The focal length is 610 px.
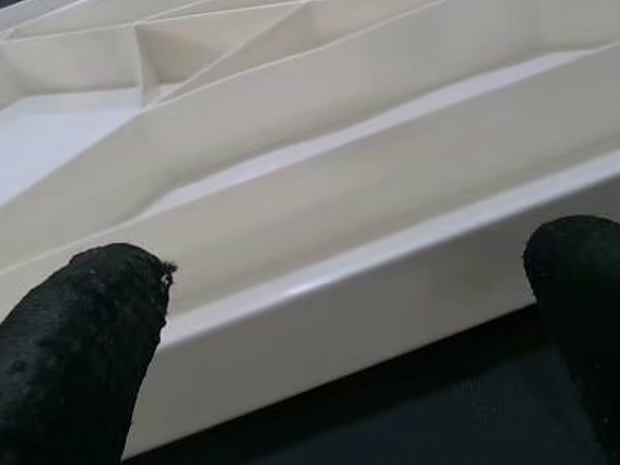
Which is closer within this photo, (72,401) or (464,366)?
(72,401)

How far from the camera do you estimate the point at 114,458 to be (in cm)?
7.9

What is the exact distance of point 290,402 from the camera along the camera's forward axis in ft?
0.531

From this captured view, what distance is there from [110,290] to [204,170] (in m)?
0.122

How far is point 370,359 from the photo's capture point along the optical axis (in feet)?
0.494

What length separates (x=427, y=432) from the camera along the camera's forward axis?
0.487 ft

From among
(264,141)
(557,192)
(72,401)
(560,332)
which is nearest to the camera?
(72,401)

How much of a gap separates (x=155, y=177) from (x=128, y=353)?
12.3 cm

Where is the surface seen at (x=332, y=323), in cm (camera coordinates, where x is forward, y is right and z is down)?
(13.5, 0.5, 2.0)

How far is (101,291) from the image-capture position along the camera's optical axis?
81mm

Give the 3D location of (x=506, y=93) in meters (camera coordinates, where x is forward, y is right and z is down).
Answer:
(0.136, 0.044, -0.031)

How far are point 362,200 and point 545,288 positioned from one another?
0.053 metres

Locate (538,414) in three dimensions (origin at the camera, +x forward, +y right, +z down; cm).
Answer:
(14.5, 5.4, 4.3)

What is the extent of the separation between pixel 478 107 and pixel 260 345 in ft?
0.238

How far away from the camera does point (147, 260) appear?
0.098 metres

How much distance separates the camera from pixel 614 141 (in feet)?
0.480

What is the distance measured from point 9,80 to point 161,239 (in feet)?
0.739

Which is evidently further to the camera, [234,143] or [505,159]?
[234,143]

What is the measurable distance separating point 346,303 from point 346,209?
0.022m

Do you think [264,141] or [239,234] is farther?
[264,141]

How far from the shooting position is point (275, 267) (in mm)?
142

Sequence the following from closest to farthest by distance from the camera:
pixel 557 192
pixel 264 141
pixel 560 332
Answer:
pixel 560 332, pixel 557 192, pixel 264 141

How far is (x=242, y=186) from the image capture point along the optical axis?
0.137 m
